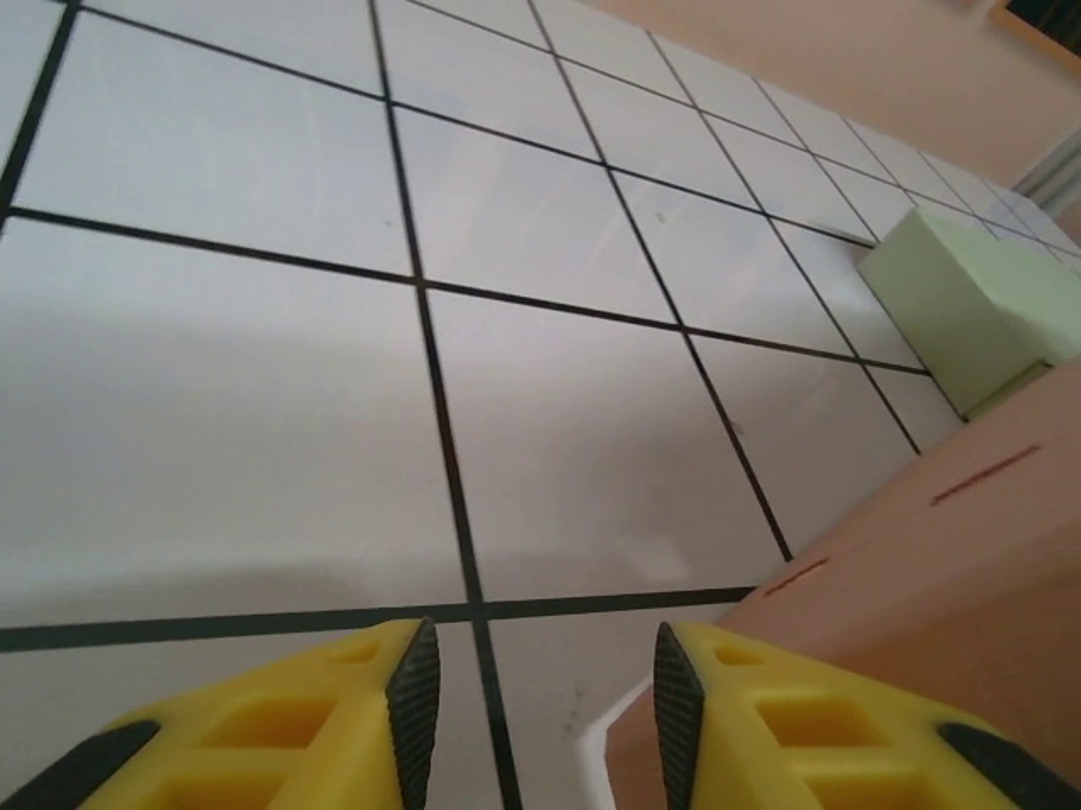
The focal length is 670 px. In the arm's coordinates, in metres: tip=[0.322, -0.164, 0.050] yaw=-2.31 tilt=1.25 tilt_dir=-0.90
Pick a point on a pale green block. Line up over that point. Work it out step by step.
Pale green block: pixel (972, 296)
Going straight down, the gripper lands at: (443, 740)
Offset right in the picture ≈ 0.208 m
Offset up in the picture ≈ 0.198 m
Picture right, in the arm's axes = (cos(yaw), sin(yaw)) = (cos(-2.31), sin(-2.31)) = (-0.674, -0.739)
Picture up, in the arm's axes = (-sin(yaw), cos(yaw)) = (0.739, -0.674)
Move = offset right · picture right + offset up · picture up = 0.208 · (-0.674, -0.739) + 0.198 · (0.739, -0.674) = (0.006, -0.287) m
Goal = tip + move = (0.322, -0.164) + (0.006, -0.287) = (0.328, -0.451) m
Length of the move = √(0.006² + (-0.287)²) = 0.287 m
Lined up to begin with (within 0.02 m)? 0.287 ≥ 0.02, so no
